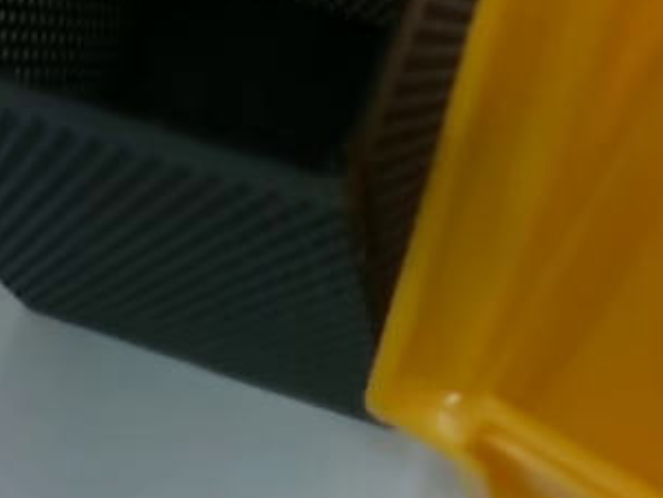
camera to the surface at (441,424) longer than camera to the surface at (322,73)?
No.
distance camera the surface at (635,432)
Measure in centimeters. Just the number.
21.1
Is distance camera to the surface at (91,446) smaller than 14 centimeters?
No.
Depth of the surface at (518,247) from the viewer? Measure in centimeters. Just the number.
14.3
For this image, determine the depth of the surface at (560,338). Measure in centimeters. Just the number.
20.3
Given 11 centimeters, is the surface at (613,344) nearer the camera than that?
No.
